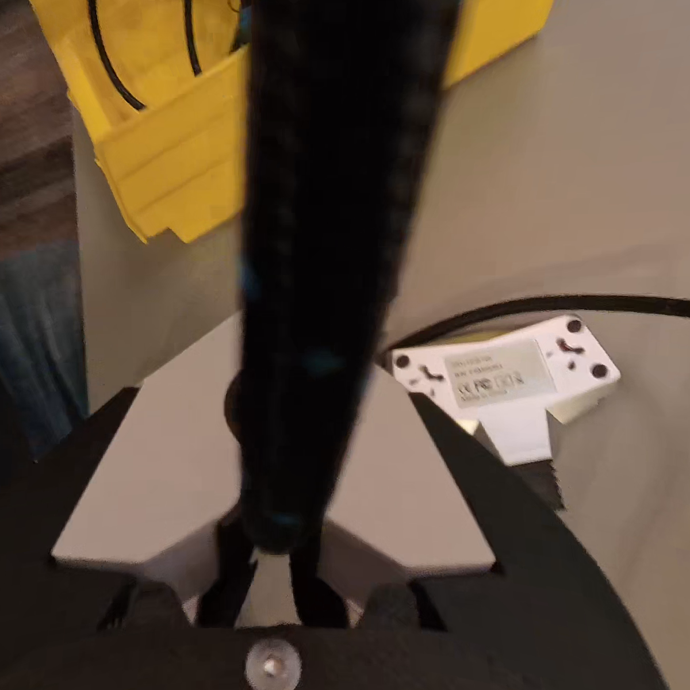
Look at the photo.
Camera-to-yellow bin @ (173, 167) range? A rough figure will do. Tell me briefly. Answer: Roughly 23 cm from the viewpoint.
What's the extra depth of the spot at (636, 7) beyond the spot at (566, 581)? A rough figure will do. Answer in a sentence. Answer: The spot at (636, 7) is 25 cm farther back.
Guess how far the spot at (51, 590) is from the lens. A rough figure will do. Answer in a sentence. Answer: The camera is 5 cm from the spot at (51, 590).
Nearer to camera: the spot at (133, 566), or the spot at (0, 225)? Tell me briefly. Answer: Closer: the spot at (133, 566)
